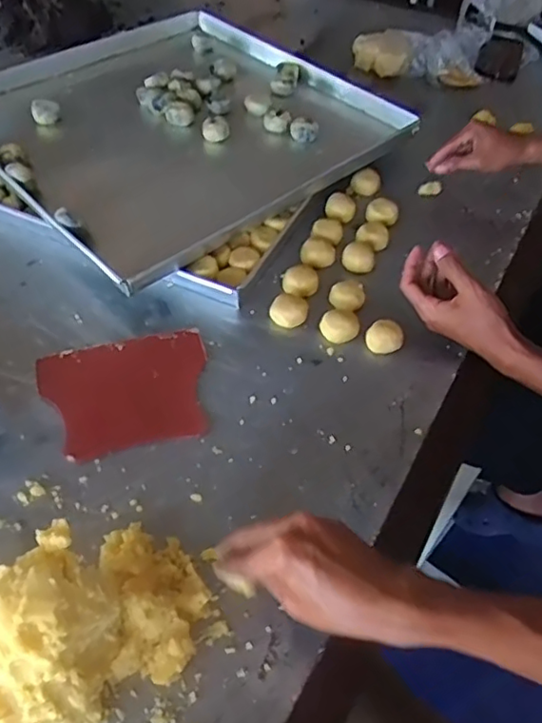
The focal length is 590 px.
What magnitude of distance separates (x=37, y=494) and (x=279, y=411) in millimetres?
241

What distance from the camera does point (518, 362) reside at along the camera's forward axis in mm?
585

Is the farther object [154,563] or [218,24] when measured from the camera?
[218,24]

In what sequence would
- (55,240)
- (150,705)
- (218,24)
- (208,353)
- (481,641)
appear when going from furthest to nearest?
1. (218,24)
2. (55,240)
3. (208,353)
4. (150,705)
5. (481,641)

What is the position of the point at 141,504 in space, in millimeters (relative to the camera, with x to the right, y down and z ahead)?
(-118, 130, 527)

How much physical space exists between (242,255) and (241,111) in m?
0.294

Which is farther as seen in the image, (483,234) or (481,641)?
(483,234)

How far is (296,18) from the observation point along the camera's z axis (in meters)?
1.239

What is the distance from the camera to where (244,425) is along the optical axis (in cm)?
58.3

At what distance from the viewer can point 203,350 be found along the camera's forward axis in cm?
63.8

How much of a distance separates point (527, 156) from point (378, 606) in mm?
673

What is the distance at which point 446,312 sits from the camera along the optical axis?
0.614 m

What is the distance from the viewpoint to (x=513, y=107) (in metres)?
1.124

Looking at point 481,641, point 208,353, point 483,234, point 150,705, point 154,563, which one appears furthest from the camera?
point 483,234

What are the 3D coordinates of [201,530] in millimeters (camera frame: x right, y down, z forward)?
(-62, 149, 510)

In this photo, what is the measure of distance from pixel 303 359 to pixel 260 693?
333mm

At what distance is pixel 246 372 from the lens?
0.629 metres

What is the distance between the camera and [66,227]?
2.259 ft

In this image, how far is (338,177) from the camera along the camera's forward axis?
812 mm

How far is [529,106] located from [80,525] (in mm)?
1052

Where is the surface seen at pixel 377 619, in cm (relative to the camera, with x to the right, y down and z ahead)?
(6.9, 16.9, 37.8)

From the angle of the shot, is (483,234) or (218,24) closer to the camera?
(483,234)

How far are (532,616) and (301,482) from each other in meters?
0.219
